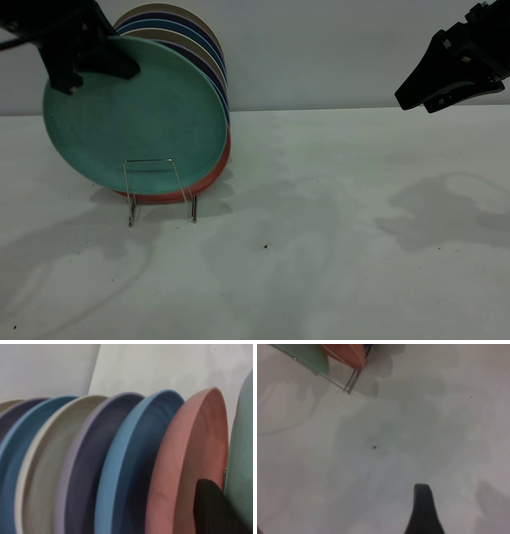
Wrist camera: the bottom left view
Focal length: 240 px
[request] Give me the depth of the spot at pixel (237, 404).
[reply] Approx. 13.1 in.
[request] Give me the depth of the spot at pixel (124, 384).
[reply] Approx. 16.8 in.
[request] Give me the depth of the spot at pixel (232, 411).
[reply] Approx. 13.3 in.
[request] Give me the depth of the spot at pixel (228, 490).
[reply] Approx. 4.5 in.
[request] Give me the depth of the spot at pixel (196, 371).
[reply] Approx. 14.8 in.
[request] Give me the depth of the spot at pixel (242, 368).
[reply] Approx. 13.7 in.
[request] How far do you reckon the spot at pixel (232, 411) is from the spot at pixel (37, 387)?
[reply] Approx. 13.2 in.
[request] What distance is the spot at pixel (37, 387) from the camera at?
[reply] Approx. 17.6 in.
